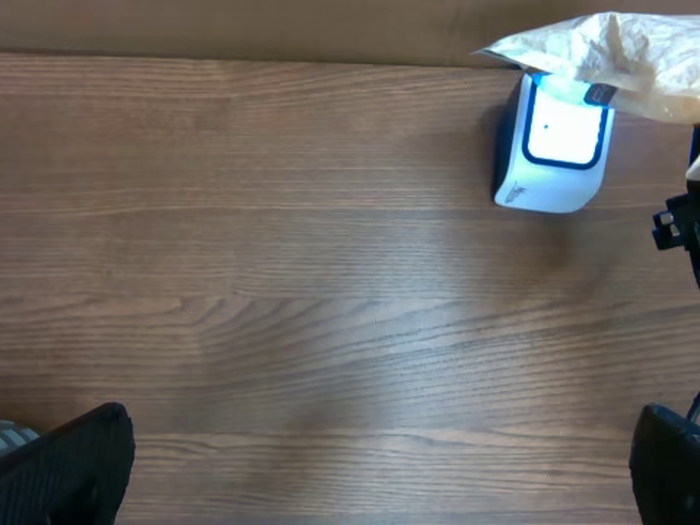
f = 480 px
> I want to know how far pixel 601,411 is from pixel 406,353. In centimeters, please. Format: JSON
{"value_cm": 19.6}
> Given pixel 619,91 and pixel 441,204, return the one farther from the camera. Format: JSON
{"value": "pixel 441,204"}
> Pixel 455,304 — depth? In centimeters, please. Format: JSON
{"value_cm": 45.9}
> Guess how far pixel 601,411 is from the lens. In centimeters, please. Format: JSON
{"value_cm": 43.8}
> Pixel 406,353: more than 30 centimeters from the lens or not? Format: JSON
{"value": true}
